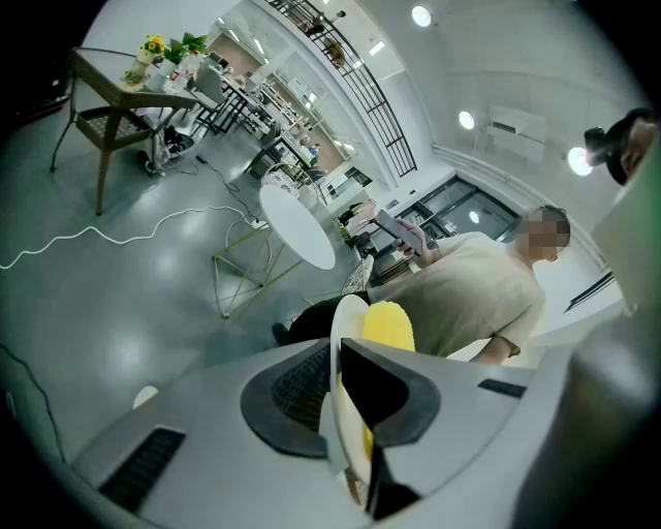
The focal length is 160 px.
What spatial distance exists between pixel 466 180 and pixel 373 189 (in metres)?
3.385

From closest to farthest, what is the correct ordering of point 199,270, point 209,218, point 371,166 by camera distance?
point 199,270, point 209,218, point 371,166

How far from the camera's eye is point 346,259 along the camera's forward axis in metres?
4.046

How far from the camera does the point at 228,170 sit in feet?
5.212

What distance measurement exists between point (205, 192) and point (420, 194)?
18.418ft

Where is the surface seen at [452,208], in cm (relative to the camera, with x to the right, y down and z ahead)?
(366.8, -168.6, 393.7)

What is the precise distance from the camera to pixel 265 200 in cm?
56.2

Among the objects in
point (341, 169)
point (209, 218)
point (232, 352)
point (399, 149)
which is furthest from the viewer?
point (341, 169)

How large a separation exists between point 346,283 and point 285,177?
0.998m

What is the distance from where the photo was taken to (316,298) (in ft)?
5.715

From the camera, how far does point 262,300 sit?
1.104 metres

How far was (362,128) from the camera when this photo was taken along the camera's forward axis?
12.446 ft

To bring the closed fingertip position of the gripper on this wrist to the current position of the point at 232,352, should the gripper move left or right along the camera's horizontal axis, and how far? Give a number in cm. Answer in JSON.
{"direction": "left", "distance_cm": 55.3}

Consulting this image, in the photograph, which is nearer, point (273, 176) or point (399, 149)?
point (273, 176)

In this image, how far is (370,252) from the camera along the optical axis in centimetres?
503.6

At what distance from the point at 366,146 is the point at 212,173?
478.6 centimetres

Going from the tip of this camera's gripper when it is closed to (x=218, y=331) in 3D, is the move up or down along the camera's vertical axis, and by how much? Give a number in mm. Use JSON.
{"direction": "down", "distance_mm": 320}

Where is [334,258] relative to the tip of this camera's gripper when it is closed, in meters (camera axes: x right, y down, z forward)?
(0.001, -0.078, 0.731)

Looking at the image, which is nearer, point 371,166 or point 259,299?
point 259,299

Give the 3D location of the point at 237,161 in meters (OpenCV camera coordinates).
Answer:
(-1.425, -1.522, 1.882)

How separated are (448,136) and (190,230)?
6872mm

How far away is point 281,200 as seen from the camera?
0.703m

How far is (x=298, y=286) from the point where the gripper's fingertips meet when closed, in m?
1.534

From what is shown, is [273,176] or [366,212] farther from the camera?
[366,212]

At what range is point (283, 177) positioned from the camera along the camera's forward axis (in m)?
1.139

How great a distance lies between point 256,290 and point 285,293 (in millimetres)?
307

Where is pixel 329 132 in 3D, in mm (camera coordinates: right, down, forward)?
(-97, -5034, 4992)
